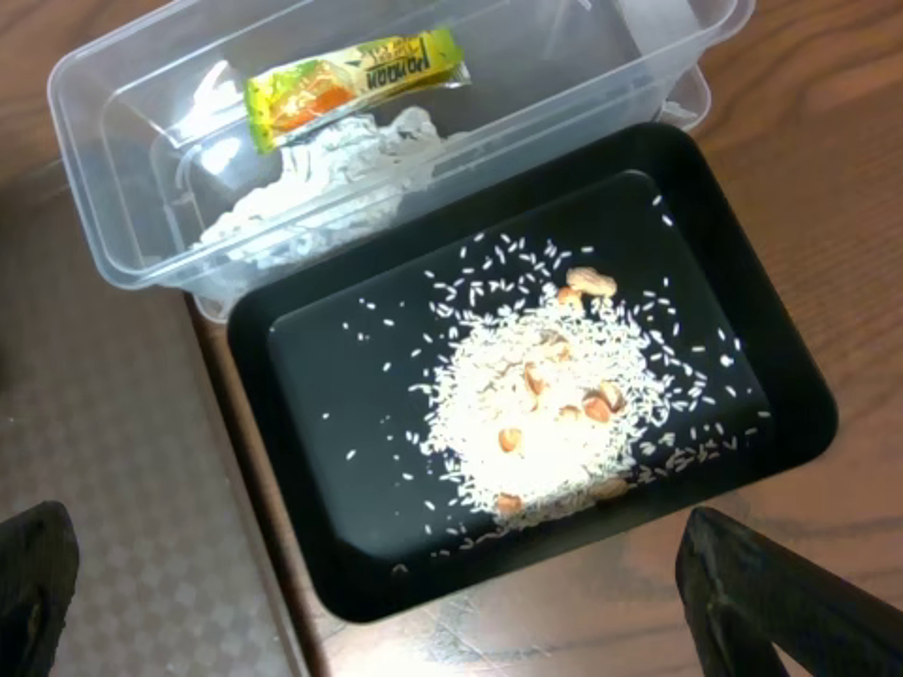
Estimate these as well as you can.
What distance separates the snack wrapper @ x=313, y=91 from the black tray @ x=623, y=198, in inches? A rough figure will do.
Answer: 8 inches or so.
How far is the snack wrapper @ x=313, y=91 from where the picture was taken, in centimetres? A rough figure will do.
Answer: Looks like 36 centimetres.
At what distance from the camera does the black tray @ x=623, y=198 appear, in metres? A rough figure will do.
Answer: Its depth is about 0.35 metres.
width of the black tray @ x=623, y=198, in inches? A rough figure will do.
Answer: 11 inches, roughly.
